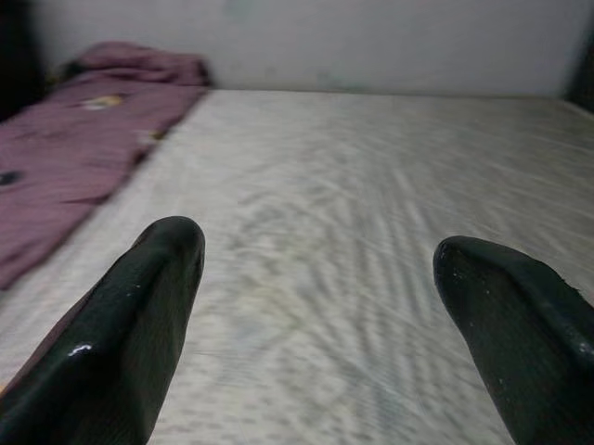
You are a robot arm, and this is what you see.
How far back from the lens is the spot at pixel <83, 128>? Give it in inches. about 36.8 inches
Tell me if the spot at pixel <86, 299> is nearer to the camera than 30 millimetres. no
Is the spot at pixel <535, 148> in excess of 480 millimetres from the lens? yes
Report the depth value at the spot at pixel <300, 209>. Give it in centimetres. about 69.3 centimetres
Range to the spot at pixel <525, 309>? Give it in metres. about 0.067 metres
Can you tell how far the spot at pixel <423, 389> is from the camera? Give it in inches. about 15.8 inches
